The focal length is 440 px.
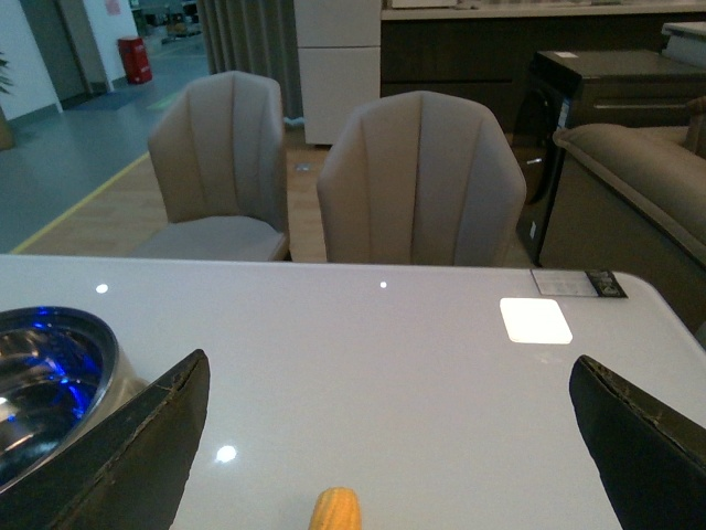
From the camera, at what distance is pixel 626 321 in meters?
0.66

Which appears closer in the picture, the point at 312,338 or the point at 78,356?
the point at 78,356

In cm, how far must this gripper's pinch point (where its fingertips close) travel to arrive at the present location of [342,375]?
49.1

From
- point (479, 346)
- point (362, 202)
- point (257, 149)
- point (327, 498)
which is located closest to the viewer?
point (327, 498)

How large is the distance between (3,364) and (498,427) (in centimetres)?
52.9

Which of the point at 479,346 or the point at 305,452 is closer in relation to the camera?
the point at 305,452

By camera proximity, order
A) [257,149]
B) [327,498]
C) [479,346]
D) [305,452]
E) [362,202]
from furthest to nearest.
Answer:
[257,149] > [362,202] > [479,346] > [305,452] > [327,498]

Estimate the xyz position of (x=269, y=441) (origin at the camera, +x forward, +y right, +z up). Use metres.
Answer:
(0.490, -0.094, -0.191)

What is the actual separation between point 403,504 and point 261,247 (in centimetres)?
107.7

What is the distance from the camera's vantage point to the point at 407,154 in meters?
1.05

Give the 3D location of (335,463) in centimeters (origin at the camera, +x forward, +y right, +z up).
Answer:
(46.5, -1.9, -20.5)

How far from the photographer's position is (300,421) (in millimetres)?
515

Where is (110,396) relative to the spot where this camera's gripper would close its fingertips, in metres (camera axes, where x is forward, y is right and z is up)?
(0.258, -0.207, -0.082)

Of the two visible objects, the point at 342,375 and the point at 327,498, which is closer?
the point at 327,498

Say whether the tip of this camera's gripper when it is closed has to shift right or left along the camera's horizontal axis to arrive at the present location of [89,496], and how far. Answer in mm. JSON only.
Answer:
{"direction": "left", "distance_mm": 45}

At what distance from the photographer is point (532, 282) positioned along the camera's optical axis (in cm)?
74.9

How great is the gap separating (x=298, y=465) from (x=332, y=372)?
0.463 ft

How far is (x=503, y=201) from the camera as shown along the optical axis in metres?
1.00

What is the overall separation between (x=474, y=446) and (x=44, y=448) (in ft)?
1.48

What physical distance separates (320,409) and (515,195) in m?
0.70

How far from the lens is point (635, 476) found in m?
0.08

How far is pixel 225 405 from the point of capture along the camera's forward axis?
53.2 centimetres

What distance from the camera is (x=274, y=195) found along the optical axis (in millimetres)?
1399

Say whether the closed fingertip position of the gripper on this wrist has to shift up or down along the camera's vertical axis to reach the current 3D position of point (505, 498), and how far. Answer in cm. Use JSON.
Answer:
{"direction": "down", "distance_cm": 20.4}

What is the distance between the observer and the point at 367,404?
1.757 ft

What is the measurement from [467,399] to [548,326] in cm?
20.3

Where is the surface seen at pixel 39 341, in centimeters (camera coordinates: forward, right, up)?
(44.4, -32.1, -7.3)
